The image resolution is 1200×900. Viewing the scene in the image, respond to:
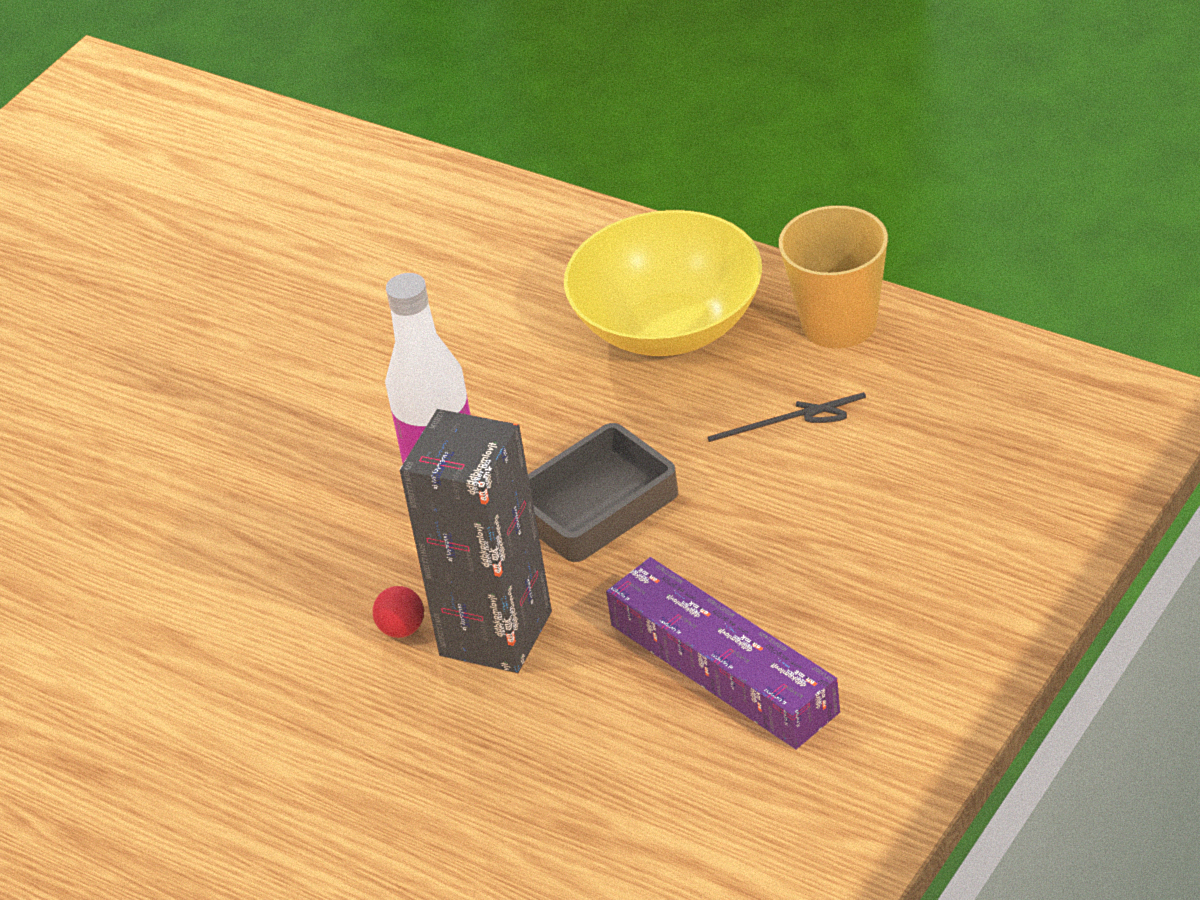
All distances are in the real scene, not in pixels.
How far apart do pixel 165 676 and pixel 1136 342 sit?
1491mm

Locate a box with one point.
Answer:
(724, 652)

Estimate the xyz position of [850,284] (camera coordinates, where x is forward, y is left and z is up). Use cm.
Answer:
(249.8, -20.3, 13.4)

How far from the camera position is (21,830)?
226.9 cm

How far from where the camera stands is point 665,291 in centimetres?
262.9

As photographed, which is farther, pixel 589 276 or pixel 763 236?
pixel 763 236

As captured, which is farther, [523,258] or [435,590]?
[523,258]

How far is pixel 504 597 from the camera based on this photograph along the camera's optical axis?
2272 mm

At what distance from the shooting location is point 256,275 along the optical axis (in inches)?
106.84

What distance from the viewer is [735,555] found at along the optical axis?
2394 millimetres

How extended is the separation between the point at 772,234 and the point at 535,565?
144.4cm

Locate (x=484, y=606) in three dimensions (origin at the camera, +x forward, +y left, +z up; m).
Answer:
(2.287, 0.086, -0.116)

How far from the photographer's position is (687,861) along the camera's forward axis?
217.8cm

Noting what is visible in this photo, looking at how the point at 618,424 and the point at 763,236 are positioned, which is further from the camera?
the point at 763,236

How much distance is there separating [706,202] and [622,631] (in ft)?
4.869

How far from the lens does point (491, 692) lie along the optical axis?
91.24 inches

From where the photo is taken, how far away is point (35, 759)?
7.609 feet

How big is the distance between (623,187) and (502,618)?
157.7cm
